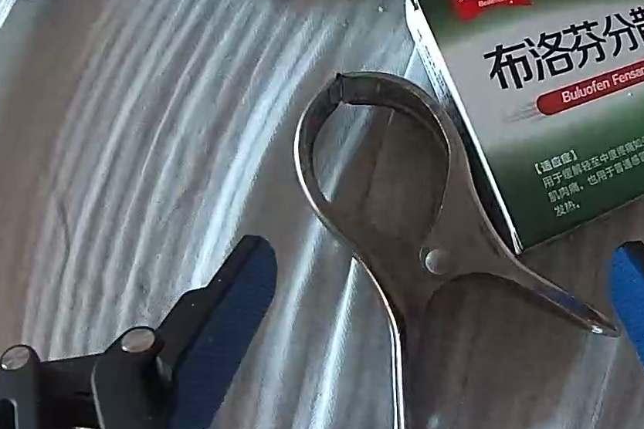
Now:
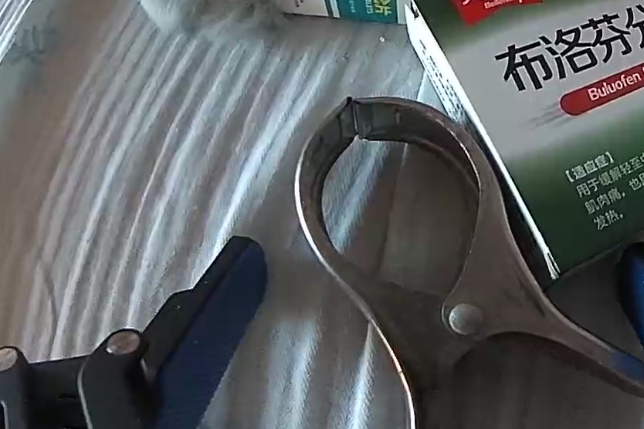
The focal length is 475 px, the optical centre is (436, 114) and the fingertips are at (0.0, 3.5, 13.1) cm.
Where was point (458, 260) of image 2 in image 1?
[431, 211]
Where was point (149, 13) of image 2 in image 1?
out of view
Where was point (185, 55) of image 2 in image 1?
[198, 4]
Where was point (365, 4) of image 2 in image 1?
out of view
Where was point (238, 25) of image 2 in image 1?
out of view
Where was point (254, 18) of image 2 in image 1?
out of view
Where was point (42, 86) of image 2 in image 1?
[58, 21]
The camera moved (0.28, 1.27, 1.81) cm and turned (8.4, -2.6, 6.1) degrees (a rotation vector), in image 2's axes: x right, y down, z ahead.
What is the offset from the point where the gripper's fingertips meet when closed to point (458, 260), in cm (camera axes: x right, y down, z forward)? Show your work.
Match in image 1: (431, 211)
Lens distortion: too large to triangulate
Depth by eye ≈ 11.3 cm
Right of the camera = (x − centre x) × depth / focal length = (458 − 436) × 11.3 / 475 = 0.5 cm
Down from the camera = (y − centre y) × depth / focal length = (260 − 114) × 11.3 / 475 = 3.5 cm
Offset = (right, down, depth) − fingertips = (0.5, 3.5, 11.3) − (0.0, 3.5, 13.1) = (0.5, 0.0, -1.8) cm
Would closing now pinch that exact spot? yes
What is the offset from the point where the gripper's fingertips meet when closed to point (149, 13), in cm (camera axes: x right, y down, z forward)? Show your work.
Match in image 1: out of view, so can't triangulate
Depth by eye ≈ 13.9 cm
Right of the camera ≈ -9.9 cm
Down from the camera ≈ -3.5 cm
Offset = (right, down, depth) − fingertips = (-9.9, -3.5, 13.9) − (0.0, 3.5, 13.1) = (-9.9, -7.0, 0.8) cm
Would closing now pinch that exact spot? no
